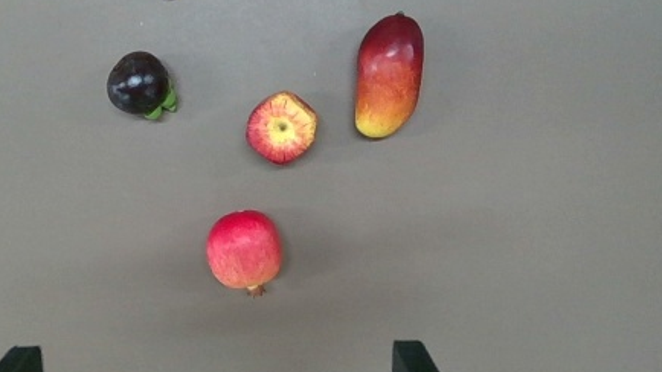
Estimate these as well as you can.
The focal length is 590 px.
Question: Viewing the camera frame through a mirror by mistake, on which side of the gripper would the small dark purple fruit @ (141, 87) seem to be, right or left?
Answer: Right

Question: To bring the small dark purple fruit @ (141, 87) horizontally closer to the uniformly red pomegranate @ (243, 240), is moving it leftward in the image the wrong way?
Answer: Yes

Question: To drag a selection box from the center of the small dark purple fruit @ (141, 87) to the center of the uniformly red pomegranate in top-origin pixel coordinates, would the y displacement be negative or positive?
Answer: Positive

Question: If a scanner read this picture from top to bottom, which of the small dark purple fruit @ (141, 87) or the uniformly red pomegranate would get scanned first?
Answer: The small dark purple fruit

